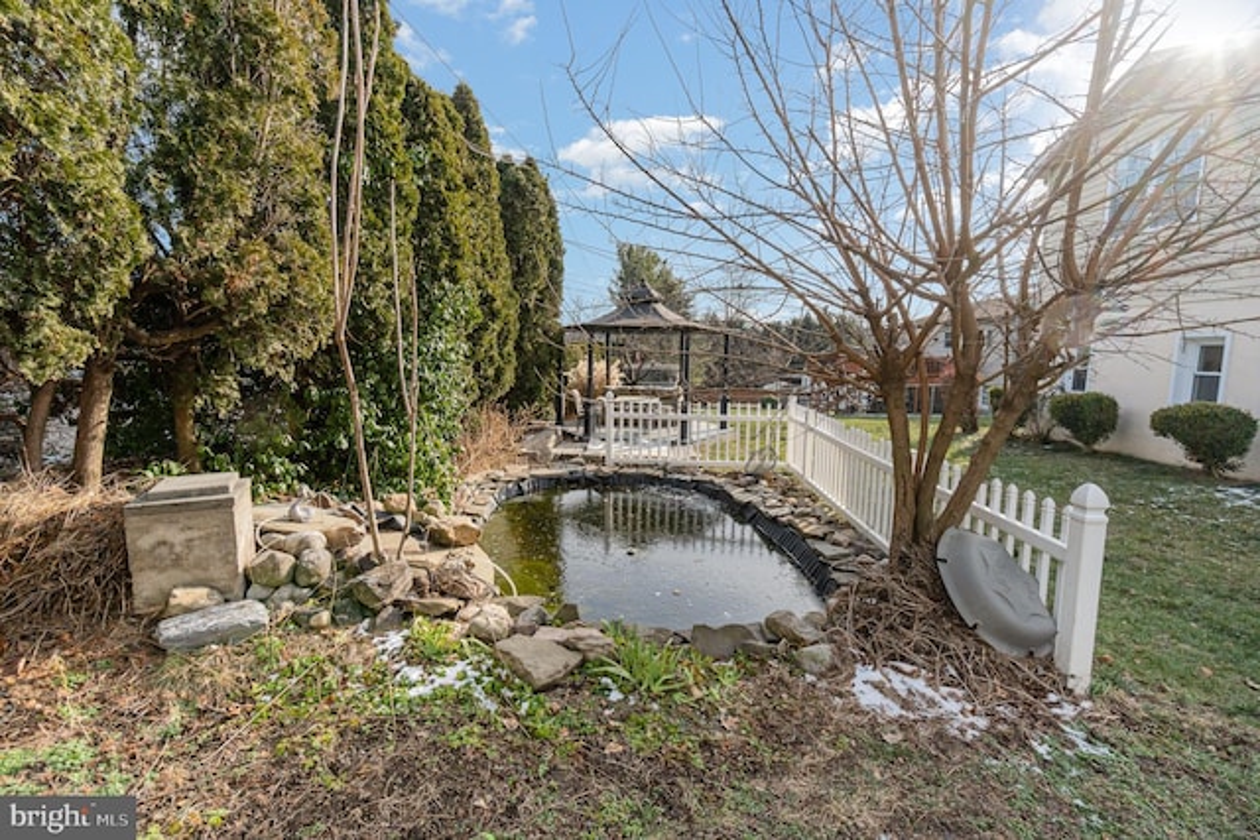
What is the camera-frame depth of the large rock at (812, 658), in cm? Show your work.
Edge pixels: (793, 659), (837, 659)
True span across the view ≈ 19.9 cm
Span in pixels = 837 − 793 = 44 px
Focal length ≈ 590 px
Depth = focal length × true span / span in pixels = 590 × 19.9 / 44 = 266.8 cm
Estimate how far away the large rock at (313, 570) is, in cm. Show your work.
Edge pixels: (295, 567), (333, 567)
True span across the view ≈ 18.3 cm
Span in pixels = 333 − 295 = 38 px
Depth = focal length × true span / span in pixels = 590 × 18.3 / 38 = 284.1 cm
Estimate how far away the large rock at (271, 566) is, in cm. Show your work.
Edge pixels: (247, 569), (294, 569)
True span across the view ≈ 22.3 cm
Span in pixels = 294 − 247 = 47 px
Depth = focal length × true span / span in pixels = 590 × 22.3 / 47 = 279.9 cm
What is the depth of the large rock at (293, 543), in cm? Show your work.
Edge pixels: (266, 546), (327, 541)
True span across the view ≈ 30.5 cm
Span in pixels = √((327 − 266)² + (546 − 541)²) = 61 px
Depth = focal length × true span / span in pixels = 590 × 30.5 / 61 = 295.0 cm
